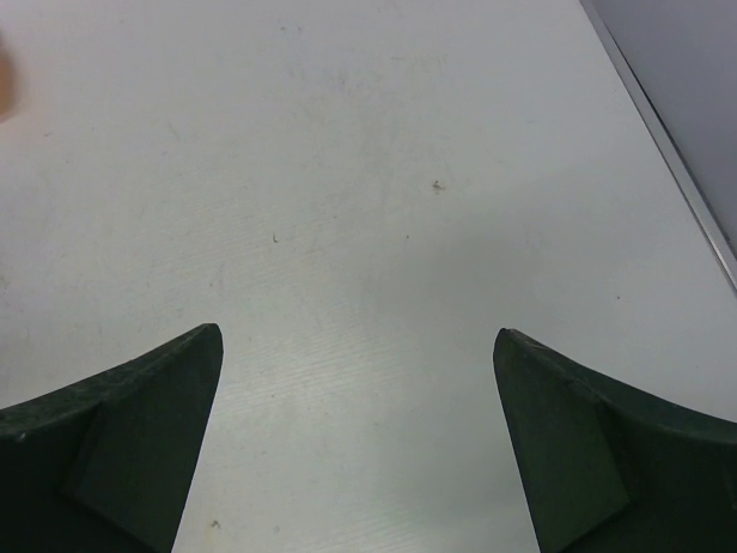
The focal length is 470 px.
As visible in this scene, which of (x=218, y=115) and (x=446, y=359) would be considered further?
(x=218, y=115)

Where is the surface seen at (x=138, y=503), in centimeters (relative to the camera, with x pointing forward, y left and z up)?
(9.4, 4.7, -4.6)

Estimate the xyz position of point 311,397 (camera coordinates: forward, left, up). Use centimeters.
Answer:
(36.0, 4.3, -9.3)

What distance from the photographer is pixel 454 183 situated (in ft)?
1.297

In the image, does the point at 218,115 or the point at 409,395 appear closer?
the point at 409,395

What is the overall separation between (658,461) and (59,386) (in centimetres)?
44.0

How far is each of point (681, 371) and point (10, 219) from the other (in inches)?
22.94

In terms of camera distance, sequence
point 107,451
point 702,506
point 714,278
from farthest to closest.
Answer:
1. point 714,278
2. point 107,451
3. point 702,506

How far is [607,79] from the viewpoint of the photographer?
0.407 meters

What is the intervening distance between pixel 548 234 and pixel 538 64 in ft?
0.533

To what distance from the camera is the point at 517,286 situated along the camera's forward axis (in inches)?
14.40

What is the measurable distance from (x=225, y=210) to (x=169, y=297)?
89mm

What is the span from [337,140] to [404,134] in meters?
0.060

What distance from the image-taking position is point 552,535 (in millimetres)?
104

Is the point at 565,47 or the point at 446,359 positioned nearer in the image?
the point at 446,359

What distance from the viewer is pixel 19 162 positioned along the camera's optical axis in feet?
1.484

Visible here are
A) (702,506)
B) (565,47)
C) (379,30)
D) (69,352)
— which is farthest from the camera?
(379,30)

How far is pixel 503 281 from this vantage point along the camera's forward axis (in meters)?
0.368

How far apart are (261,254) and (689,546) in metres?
0.363

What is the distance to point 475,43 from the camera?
43.2 centimetres

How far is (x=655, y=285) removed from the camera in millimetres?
354

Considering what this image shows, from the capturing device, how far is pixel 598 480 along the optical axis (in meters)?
0.084

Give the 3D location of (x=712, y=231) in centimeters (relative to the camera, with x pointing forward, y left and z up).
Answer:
(37.1, -27.3, 3.6)
